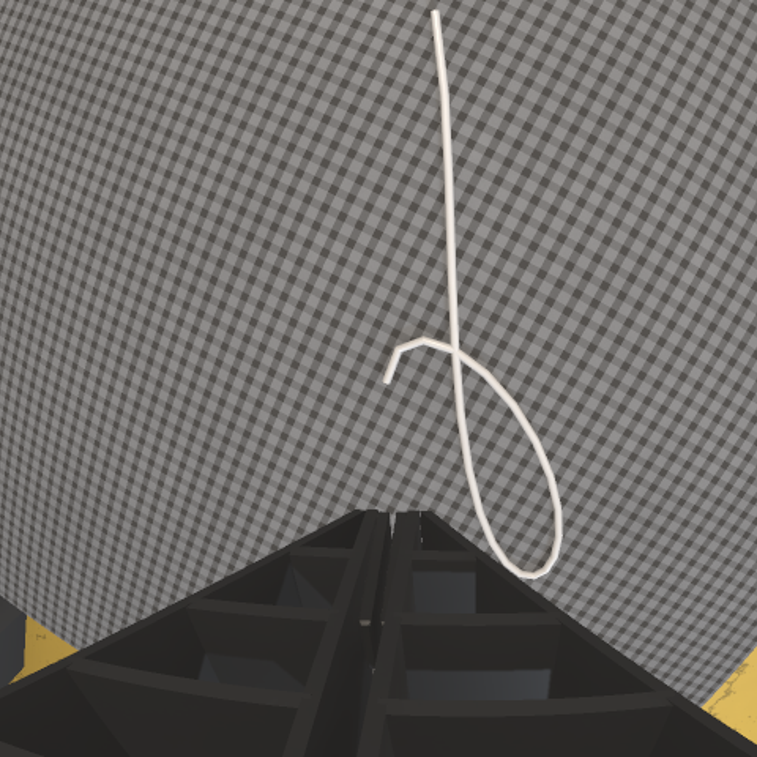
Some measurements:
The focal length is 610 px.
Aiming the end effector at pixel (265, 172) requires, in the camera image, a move up.
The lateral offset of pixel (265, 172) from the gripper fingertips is 0.088 m to the left.
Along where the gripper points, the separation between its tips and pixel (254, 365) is 0.207 m.
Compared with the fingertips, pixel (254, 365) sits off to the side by 0.099 m to the left.
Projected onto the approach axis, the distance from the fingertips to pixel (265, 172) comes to 0.226 m.
